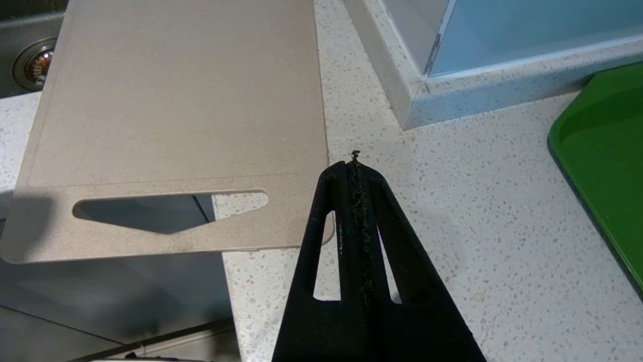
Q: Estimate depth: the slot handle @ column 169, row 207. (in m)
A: about 0.336 m
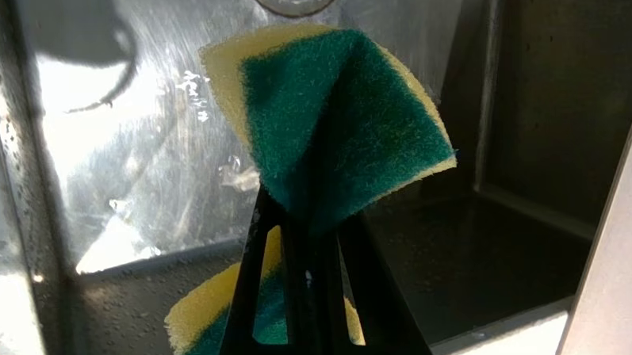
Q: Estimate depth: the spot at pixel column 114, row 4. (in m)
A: about 0.393 m
